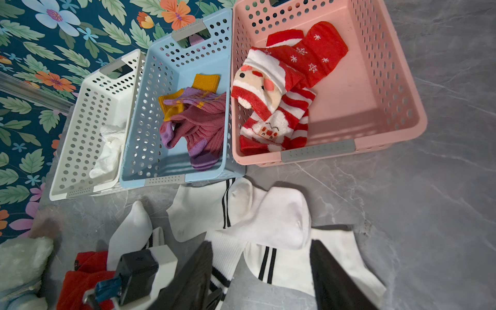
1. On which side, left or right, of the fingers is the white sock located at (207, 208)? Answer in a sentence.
To bring the tool in line with the white sock located at (207, 208), nudge it left.
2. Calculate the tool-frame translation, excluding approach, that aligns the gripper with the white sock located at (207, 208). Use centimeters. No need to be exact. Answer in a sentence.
To center the white sock located at (207, 208) on the tool axis, the gripper moves 9 cm to the left and 14 cm down.
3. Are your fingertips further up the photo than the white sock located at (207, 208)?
No.
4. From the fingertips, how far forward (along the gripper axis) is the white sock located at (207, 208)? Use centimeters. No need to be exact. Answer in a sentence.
The along-axis distance from the fingertips to the white sock located at (207, 208) works out to 17 cm.
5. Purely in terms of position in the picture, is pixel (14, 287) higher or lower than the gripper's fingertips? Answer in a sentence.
Pixel (14, 287) is lower in the picture.
